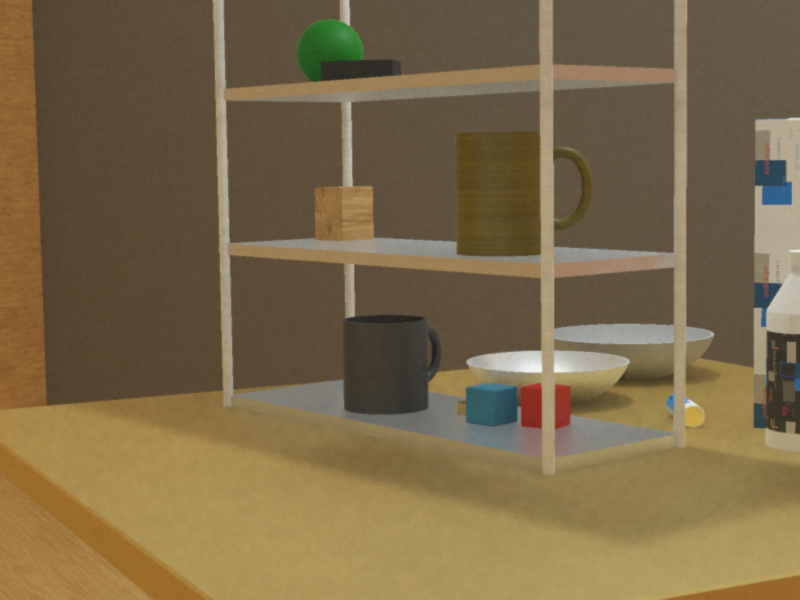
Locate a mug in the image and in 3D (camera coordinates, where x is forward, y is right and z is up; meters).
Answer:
(506, 193), at (1.282, 0.089, 0.089)

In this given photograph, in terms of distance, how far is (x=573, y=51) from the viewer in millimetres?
4633

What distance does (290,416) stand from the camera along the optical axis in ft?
4.839

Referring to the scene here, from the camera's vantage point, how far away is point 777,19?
4.337m

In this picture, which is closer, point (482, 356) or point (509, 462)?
point (509, 462)

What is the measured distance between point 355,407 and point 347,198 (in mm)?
236

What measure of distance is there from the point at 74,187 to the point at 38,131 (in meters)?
0.262

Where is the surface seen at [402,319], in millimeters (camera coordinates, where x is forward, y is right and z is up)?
(1491, 2, -19)

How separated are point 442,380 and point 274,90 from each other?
420 millimetres

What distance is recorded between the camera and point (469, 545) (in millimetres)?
988

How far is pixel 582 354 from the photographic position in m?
1.622

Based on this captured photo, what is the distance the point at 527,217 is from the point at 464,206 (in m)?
0.055

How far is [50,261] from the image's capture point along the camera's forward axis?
5.673m

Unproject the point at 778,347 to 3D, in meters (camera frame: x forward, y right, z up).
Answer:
(1.282, 0.318, -0.040)

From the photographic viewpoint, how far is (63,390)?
18.699 feet

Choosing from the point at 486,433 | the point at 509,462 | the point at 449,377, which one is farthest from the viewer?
the point at 449,377

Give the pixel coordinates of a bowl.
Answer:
[564,361]

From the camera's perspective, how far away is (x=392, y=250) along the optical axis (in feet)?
4.561

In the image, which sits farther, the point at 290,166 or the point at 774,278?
the point at 290,166
